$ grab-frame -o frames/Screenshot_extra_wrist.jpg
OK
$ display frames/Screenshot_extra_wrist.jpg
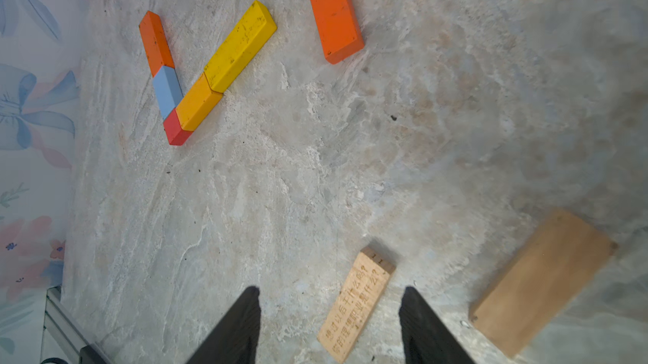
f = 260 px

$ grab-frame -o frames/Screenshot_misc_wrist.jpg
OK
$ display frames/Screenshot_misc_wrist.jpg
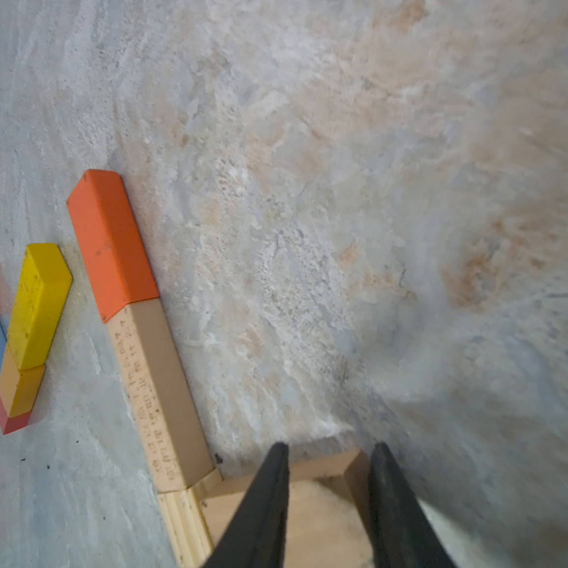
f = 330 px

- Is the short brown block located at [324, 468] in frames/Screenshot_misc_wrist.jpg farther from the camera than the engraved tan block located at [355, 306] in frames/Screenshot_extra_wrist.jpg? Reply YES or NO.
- NO
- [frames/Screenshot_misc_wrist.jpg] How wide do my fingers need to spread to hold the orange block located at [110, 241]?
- 3.0 cm
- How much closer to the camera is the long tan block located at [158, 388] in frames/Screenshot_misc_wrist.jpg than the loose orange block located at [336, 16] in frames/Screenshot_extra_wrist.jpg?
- 5.9 cm
